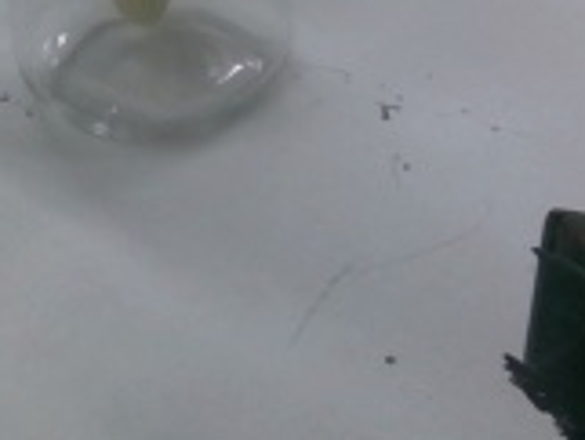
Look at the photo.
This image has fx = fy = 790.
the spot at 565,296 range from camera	9.3 cm.
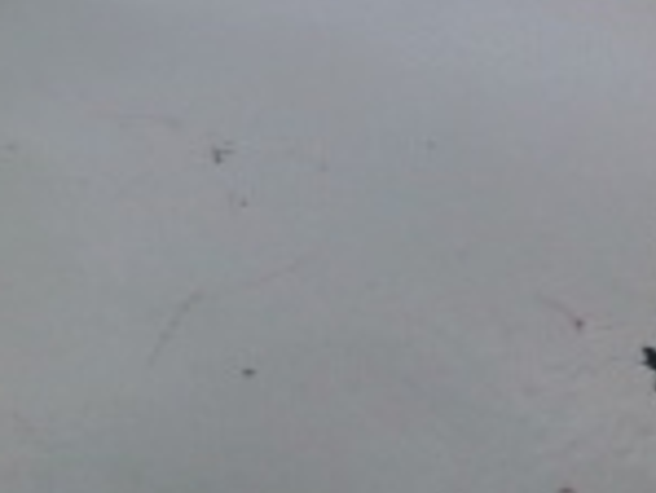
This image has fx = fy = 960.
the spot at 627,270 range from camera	25.1 cm.
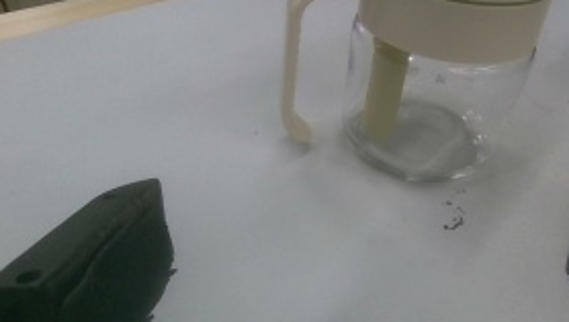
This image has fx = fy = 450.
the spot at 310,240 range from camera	19.3 cm.
